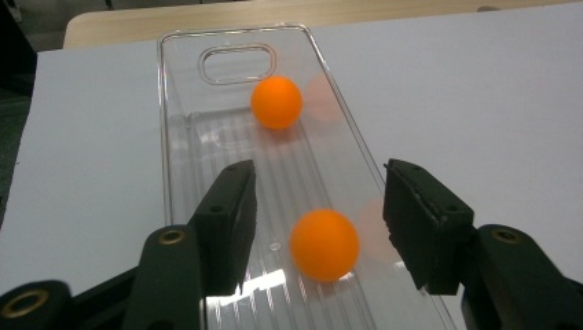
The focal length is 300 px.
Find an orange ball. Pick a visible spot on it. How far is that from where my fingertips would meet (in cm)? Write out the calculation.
Where the fingertips would meet: pixel (317, 184), depth: about 11.4 cm
Orange ball: pixel (325, 245), depth: about 16.3 cm
Ahead = object depth - fingertip depth = 16.3 - 11.4 = 4.9 cm
Right of the fingertips: about 0.9 cm
Down from the fingertips: about 3.6 cm
Distance = sqrt(ahead^2 + right^2 + down^2) = sqrt(4.9^2 + 0.9^2 + 3.6^2) = 6.1 cm
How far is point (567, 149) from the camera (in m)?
0.265
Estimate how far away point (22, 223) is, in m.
0.196
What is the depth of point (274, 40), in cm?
21.4
